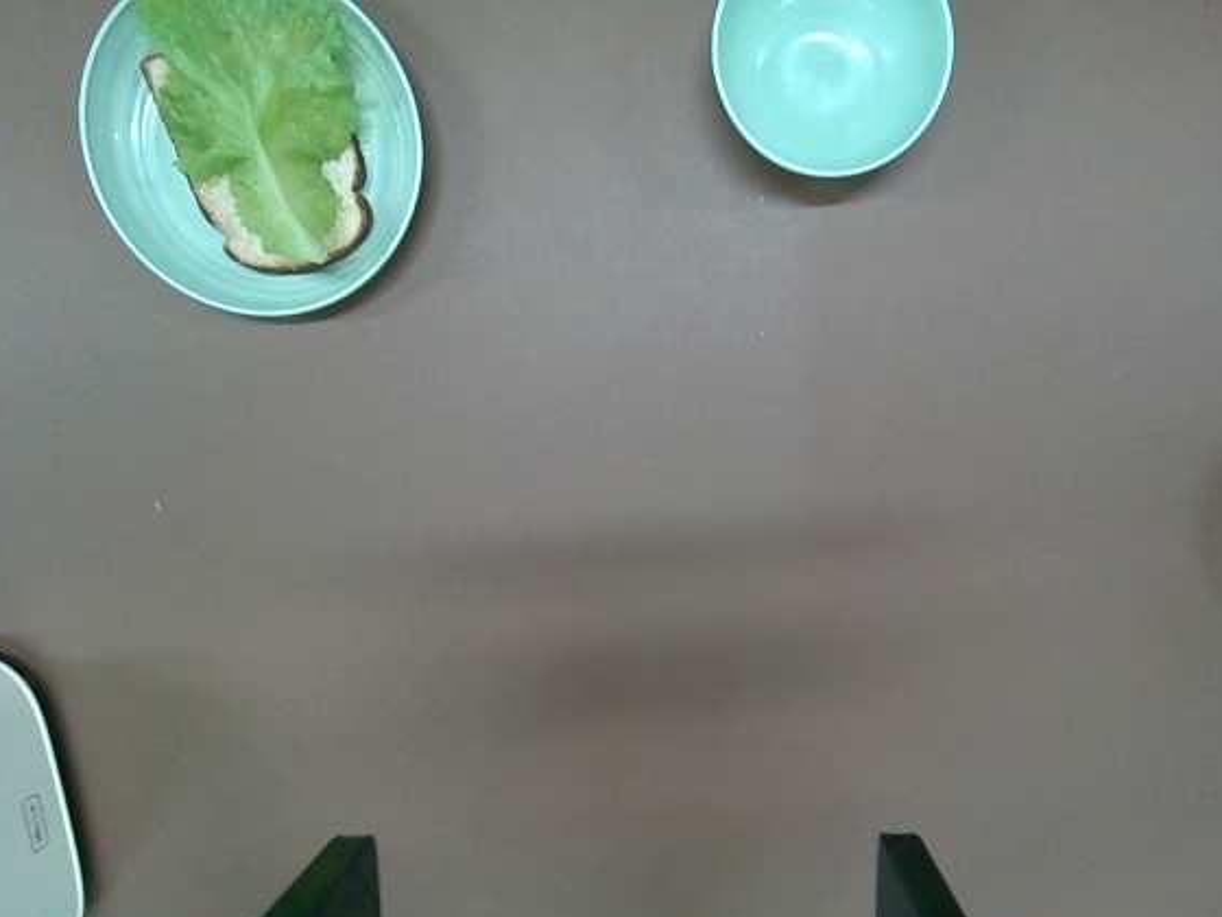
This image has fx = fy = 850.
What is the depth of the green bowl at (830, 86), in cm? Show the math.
Physical size ≈ 12.9 cm
Edge pixels: (719, 88), (945, 88)
Size in the image = 945 − 719 = 226 px
Distance from the camera = focal length × physical size ÷ size in the image = 850 × 12.9 ÷ 226 = 48.5 cm
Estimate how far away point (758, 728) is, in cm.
59.9
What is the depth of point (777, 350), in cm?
54.9
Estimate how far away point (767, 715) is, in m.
0.60
